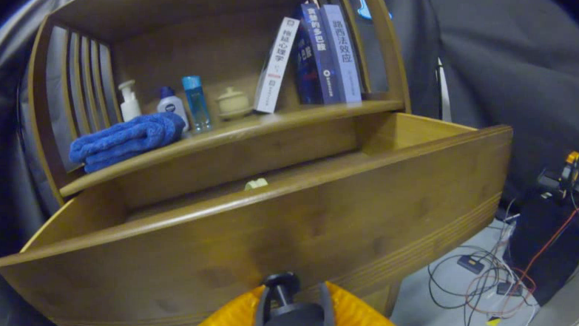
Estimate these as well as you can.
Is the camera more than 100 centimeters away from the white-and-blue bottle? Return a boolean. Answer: false
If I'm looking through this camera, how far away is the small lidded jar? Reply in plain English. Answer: About 50.2 centimeters from the camera.
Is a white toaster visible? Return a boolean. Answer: false
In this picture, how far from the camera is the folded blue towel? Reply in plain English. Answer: The camera is 29.1 centimeters from the folded blue towel.
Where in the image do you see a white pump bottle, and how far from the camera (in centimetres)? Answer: column 130, row 100, 45.8 centimeters
